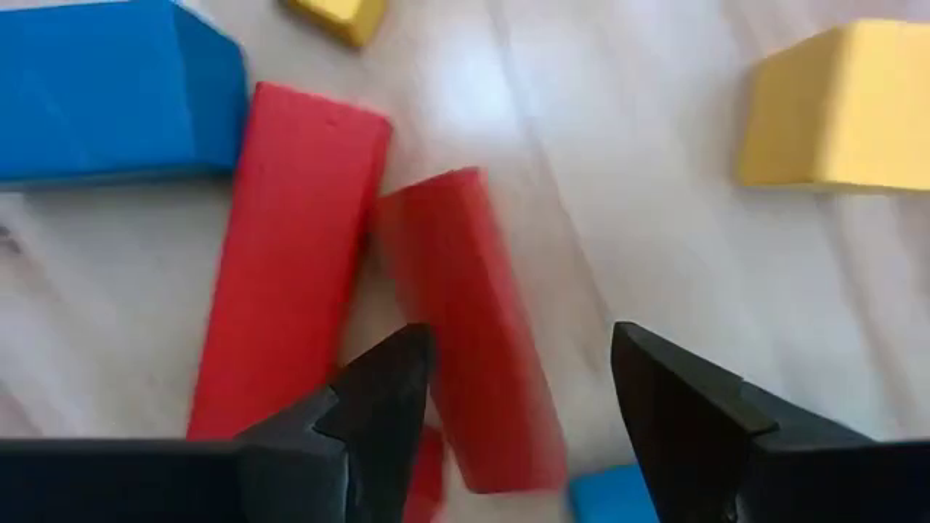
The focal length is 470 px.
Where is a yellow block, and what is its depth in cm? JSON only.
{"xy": [837, 131], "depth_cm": 8.8}
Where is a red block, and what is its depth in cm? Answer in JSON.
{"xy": [314, 147], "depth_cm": 9.7}
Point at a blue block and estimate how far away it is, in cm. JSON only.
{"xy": [124, 73], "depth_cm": 8.0}
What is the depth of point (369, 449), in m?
0.068
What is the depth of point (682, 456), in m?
0.075
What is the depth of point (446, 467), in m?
0.124
